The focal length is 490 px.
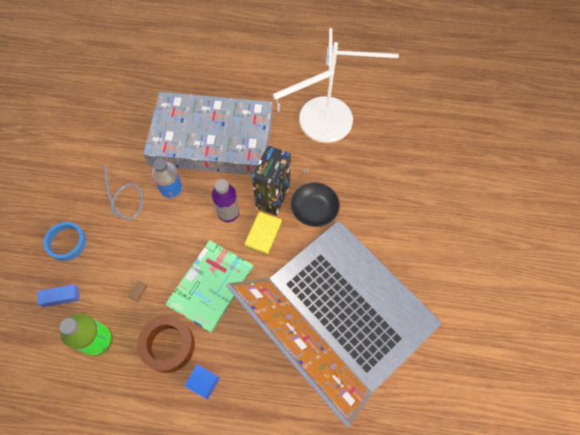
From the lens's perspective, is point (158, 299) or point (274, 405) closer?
point (274, 405)

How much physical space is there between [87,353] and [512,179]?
1093 millimetres

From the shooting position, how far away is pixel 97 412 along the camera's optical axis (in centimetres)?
102.6

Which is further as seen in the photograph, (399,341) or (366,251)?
(366,251)

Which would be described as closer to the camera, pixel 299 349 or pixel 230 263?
pixel 299 349

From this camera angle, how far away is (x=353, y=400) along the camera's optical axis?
930 mm

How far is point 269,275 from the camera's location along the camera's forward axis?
3.769ft

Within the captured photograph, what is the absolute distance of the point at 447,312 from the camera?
111.8 cm

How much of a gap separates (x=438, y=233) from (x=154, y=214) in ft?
2.295

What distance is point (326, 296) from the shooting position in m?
1.117

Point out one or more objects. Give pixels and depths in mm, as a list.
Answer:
- bottle [85, 335]: 965 mm
- block [137, 291]: 1118 mm

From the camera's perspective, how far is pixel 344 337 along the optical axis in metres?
1.081

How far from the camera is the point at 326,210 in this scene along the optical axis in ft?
3.982

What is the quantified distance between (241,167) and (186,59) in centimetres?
41.3

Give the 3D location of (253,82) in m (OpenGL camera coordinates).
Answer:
(-0.103, 0.380, -1.374)

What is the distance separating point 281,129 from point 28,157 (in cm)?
66.5

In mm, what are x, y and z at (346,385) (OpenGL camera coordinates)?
(111, -331, -965)

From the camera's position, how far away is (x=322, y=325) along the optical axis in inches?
42.96
